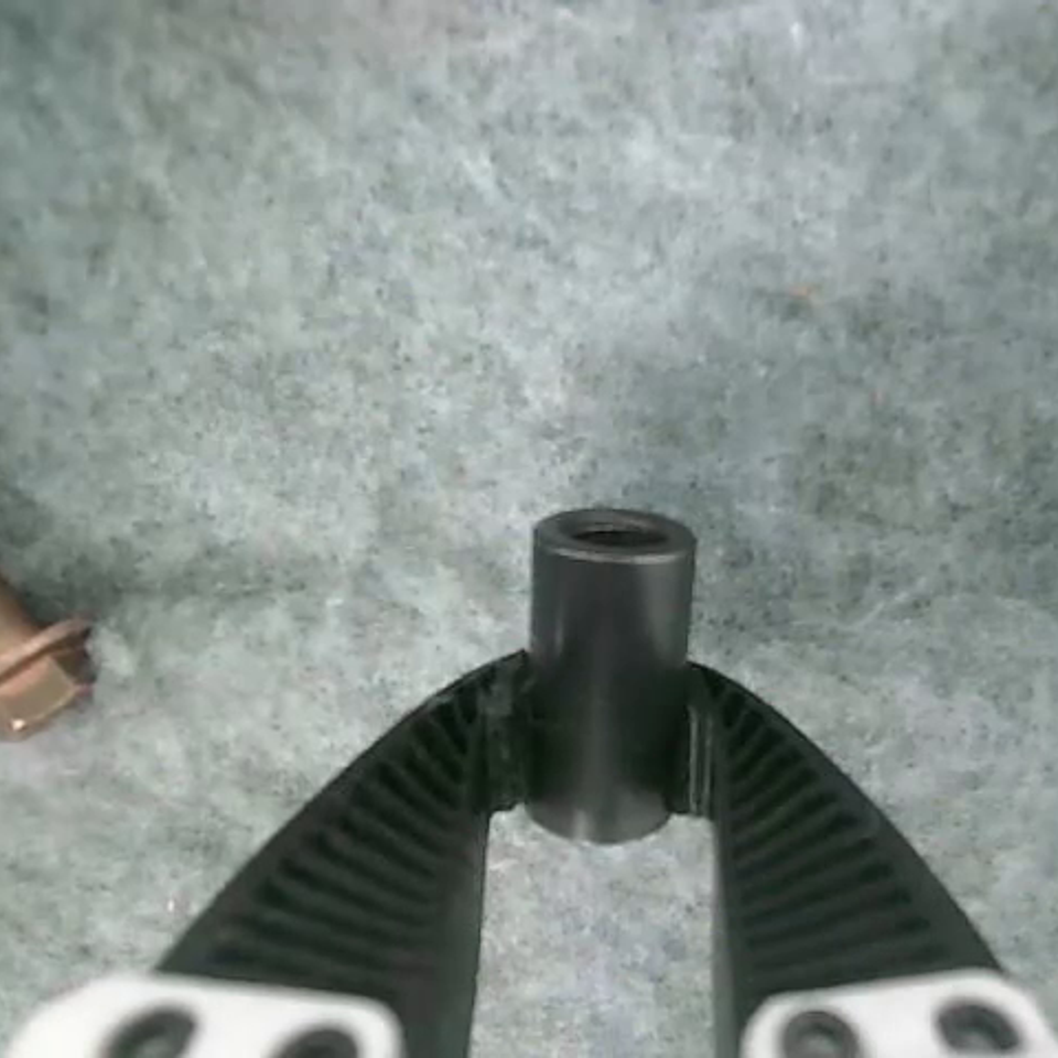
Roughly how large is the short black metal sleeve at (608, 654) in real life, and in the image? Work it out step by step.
True size ≈ 3.9 cm
Endpoints: (600, 843), (615, 510)
Size in pixels = √((615 - 600)² + (843 - 510)²) = 333 px
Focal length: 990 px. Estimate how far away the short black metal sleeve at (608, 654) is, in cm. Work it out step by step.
Distance = focal length · true size / size in pixels = 990 · 3.9 / 333 = 11.6 cm
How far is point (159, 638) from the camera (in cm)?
14.4
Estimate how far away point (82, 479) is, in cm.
14.0
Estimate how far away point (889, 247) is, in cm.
12.8
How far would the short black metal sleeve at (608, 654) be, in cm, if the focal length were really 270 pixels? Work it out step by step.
Distance = focal length · true size / size in pixels = 270 · 3.9 / 333 = 3.2 cm
